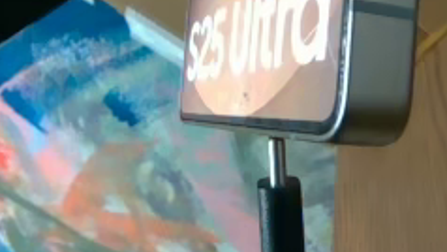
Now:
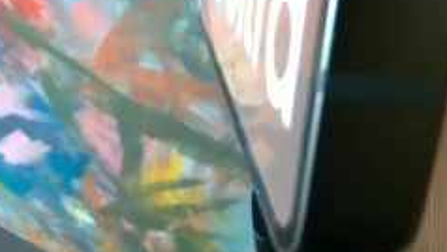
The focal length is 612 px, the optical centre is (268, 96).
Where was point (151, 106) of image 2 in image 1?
[118, 249]
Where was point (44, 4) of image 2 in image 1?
[10, 154]
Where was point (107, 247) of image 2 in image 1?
out of view
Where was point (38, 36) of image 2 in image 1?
[3, 186]
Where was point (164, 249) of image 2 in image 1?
out of view
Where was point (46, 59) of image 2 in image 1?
[11, 208]
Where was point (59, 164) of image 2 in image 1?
out of view
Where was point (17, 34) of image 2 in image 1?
out of view
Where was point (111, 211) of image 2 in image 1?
out of view
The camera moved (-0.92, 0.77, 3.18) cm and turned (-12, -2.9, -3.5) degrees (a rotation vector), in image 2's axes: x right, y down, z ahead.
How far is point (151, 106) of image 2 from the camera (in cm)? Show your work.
Match in image 1: (118, 249)
Lens distortion: small
With the camera's turn undone = (118, 249) rotated by (12, 2.9, 3.5) degrees = (149, 109)
Shift in y = 109 - 106 = 3 px, too small to triangulate
Depth ≈ 110.4 cm
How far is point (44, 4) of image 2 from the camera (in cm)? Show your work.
Match in image 1: (10, 154)
Lens distortion: small
With the camera's turn undone = (10, 154) rotated by (12, 2.9, 3.5) degrees = (46, 11)
Shift in y = 11 - 4 = 7 px, too small to triangulate
Depth ≈ 97.8 cm
